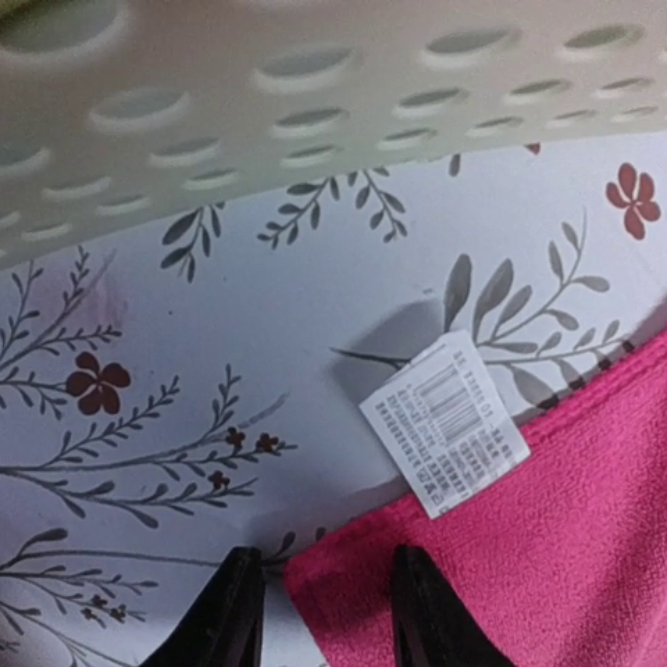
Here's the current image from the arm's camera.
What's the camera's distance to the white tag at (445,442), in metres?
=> about 0.094 metres
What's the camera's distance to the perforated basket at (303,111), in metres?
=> about 0.047 metres
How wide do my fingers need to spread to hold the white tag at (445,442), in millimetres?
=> about 26 millimetres
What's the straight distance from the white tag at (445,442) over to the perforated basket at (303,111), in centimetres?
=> about 7.1 centimetres
